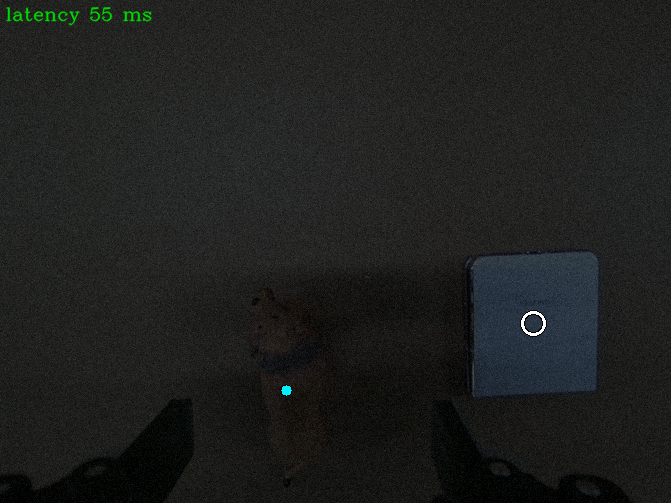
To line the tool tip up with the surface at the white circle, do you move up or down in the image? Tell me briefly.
Direction: up.
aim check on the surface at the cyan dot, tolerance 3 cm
Yes
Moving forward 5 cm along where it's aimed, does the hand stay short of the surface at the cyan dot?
No
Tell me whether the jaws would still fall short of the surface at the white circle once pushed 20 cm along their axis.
No
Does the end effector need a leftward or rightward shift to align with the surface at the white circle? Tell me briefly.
Right, I think.
